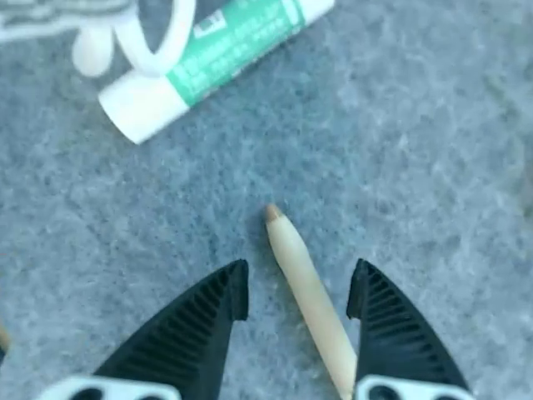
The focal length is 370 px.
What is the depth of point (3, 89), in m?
0.130
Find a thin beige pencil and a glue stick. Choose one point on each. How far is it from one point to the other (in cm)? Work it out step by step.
Thin beige pencil: pixel (306, 287), depth ≈ 12.7 cm
Glue stick: pixel (217, 62), depth ≈ 11.4 cm
Gap in the image plane ≈ 7.7 cm
Depth gap = 12.7 − 11.4 = 1.3 cm
Total distance = √(gap in the image plane² + depth gap²) = √(7.7² + 1.3²) = 7.8 cm
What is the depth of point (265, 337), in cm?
13.0
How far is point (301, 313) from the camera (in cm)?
13.0
